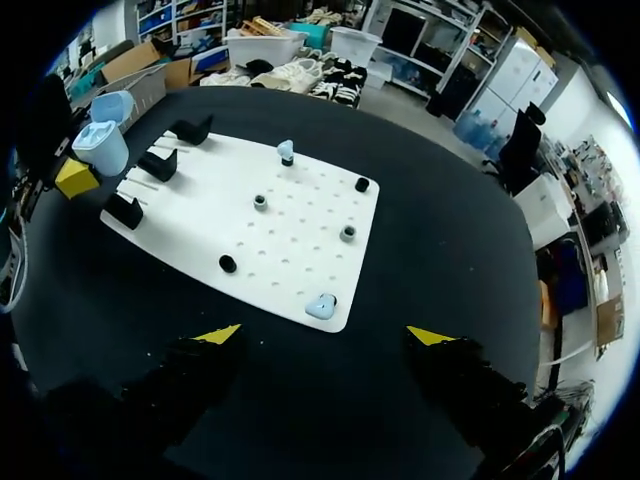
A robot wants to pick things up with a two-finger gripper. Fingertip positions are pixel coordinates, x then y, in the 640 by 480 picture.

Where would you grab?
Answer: [[300, 291], [334, 331]]

